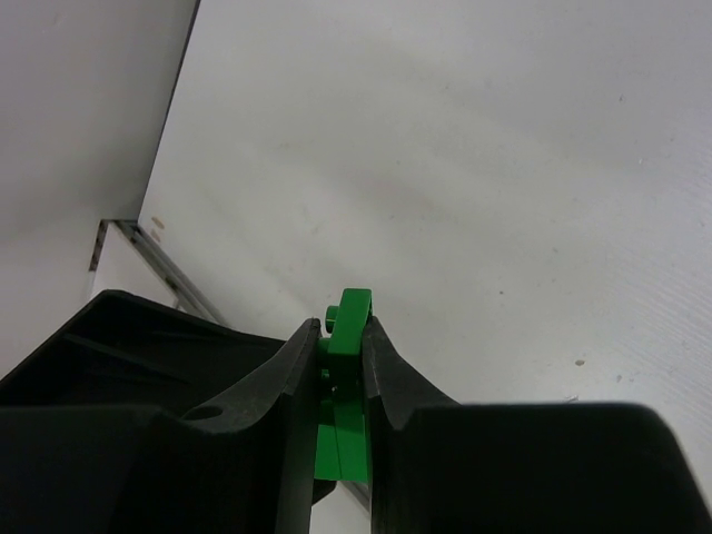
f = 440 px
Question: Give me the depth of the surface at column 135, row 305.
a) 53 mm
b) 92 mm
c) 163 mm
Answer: c) 163 mm

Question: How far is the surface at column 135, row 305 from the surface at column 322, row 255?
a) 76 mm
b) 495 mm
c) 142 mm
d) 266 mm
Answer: d) 266 mm

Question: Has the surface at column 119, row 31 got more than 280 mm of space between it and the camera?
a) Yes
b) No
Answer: a) Yes

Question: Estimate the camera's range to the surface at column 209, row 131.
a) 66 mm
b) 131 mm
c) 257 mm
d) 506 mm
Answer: d) 506 mm

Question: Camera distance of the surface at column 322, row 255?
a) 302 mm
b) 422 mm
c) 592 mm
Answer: b) 422 mm

